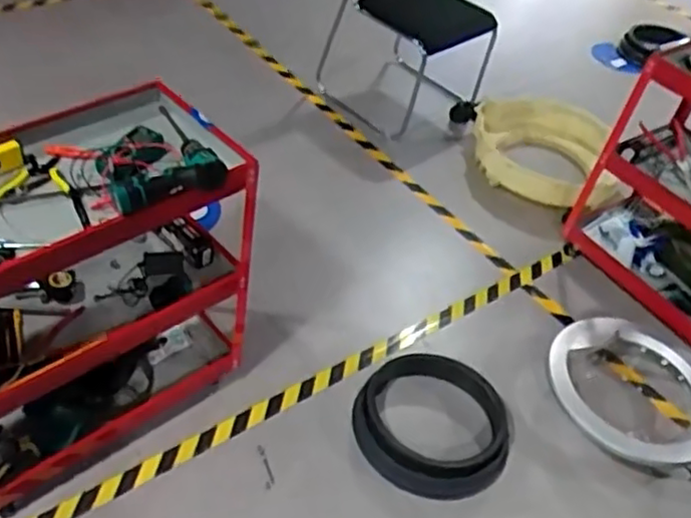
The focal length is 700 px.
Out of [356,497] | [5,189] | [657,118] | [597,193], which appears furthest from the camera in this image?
[597,193]

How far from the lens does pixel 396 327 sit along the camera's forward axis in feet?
6.551

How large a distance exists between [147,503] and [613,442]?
1.099 m

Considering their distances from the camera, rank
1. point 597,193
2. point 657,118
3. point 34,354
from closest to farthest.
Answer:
point 34,354
point 657,118
point 597,193

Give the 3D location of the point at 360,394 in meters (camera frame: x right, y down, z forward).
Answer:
(0.036, 0.341, 1.765)

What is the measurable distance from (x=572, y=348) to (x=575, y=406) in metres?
0.145

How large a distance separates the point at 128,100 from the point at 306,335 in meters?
0.771

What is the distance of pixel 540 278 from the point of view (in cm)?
221.4

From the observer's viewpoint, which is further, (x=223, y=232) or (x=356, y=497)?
(x=223, y=232)

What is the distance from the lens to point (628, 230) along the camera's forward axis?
2240mm

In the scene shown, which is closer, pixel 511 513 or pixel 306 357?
pixel 511 513

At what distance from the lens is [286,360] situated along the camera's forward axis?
178.9 centimetres

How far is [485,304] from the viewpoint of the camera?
2.066 m

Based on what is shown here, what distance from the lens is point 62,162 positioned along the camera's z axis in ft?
4.152

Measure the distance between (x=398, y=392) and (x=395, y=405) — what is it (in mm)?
45

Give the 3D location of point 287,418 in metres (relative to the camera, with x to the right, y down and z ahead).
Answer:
(-0.144, 0.390, 1.702)

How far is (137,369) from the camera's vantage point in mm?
1594

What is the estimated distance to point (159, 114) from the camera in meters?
1.423

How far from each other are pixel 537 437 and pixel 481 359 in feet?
0.899

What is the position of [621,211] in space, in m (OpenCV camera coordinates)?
(0.858, -0.148, 2.246)

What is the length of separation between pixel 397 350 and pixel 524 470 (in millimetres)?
436

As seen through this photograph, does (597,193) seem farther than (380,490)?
Yes

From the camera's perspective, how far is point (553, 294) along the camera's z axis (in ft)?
7.168
